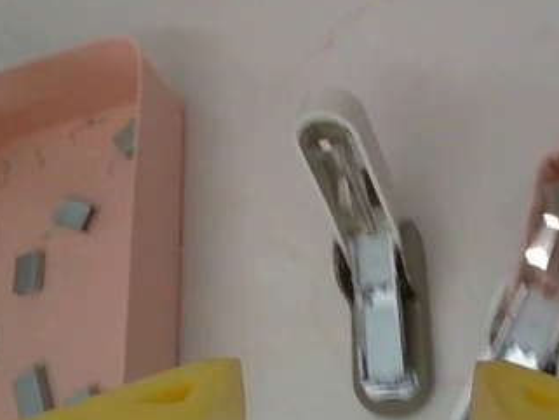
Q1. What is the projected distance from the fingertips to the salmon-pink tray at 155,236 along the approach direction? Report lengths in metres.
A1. The salmon-pink tray at 155,236: 0.156 m.

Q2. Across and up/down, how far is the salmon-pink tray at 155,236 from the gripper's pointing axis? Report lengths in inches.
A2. Go 3.1 in to the left and 3.2 in down.

